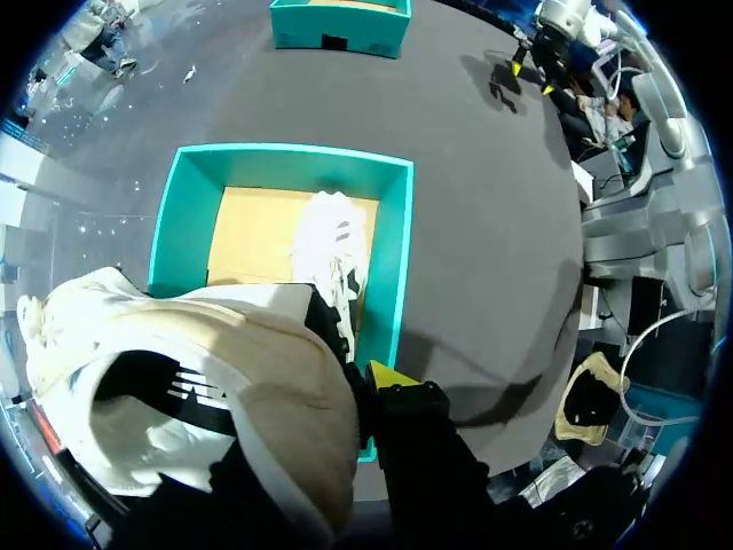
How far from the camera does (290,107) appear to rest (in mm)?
374

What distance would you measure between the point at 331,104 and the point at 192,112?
0.308 meters

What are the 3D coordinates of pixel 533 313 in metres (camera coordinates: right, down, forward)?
(0.389, 0.087, 0.433)

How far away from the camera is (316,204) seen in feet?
1.019

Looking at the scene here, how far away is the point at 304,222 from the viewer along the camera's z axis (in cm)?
31.0

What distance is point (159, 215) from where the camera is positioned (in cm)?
21.4

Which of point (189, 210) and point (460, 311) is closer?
point (189, 210)

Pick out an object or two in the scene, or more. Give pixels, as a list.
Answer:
- sneaker [196, 383]

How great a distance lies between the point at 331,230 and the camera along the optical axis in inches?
11.83

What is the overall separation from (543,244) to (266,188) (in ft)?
1.949

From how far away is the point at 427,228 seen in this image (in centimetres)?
40.3

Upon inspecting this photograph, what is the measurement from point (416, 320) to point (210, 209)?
1.264ft

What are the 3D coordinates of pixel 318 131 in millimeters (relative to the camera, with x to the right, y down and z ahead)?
(-71, -259, 381)

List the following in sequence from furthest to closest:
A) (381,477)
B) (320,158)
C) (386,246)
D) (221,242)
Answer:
1. (381,477)
2. (221,242)
3. (386,246)
4. (320,158)

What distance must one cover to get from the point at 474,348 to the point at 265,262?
404 millimetres

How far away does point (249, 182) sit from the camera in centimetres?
33.8

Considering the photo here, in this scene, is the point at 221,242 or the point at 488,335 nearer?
the point at 221,242

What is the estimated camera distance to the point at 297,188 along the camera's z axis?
1.176 ft
